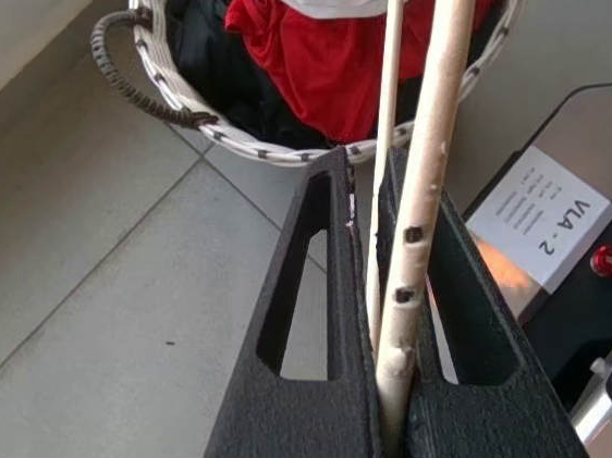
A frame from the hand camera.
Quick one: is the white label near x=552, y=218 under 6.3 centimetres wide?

Nope

